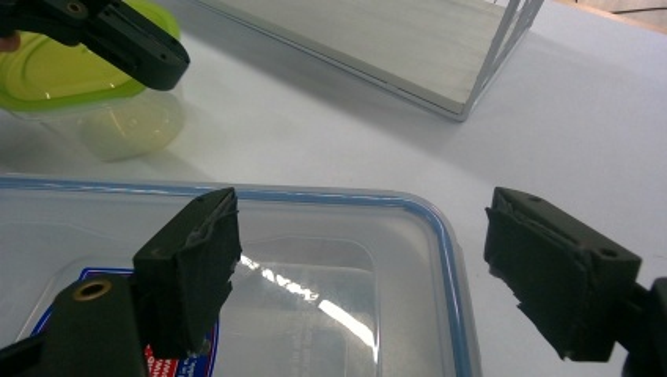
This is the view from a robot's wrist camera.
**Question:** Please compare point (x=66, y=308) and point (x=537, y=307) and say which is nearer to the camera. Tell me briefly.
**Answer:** Should be point (x=66, y=308).

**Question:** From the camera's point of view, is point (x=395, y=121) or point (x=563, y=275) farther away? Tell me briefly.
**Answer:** Probably point (x=395, y=121).

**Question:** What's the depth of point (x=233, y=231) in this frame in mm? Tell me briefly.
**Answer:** I'd say 90 mm.

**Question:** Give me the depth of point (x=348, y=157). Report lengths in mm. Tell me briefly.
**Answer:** Maybe 227 mm.

